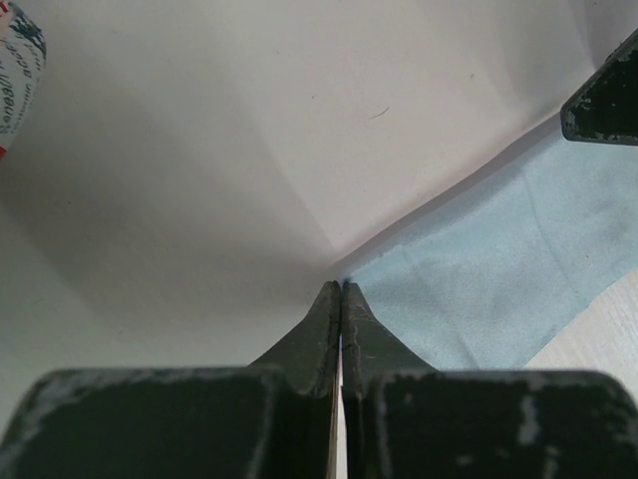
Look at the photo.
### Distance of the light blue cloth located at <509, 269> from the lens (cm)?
Approximately 15.8 centimeters.

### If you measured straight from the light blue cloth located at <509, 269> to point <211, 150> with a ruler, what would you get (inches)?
Approximately 4.6 inches.

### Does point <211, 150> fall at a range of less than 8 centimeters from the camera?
No.

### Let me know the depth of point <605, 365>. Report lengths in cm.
Approximately 17.0 centimeters.

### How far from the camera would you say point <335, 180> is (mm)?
Approximately 148 millimeters.

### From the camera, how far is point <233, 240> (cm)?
Approximately 14.7 centimeters.

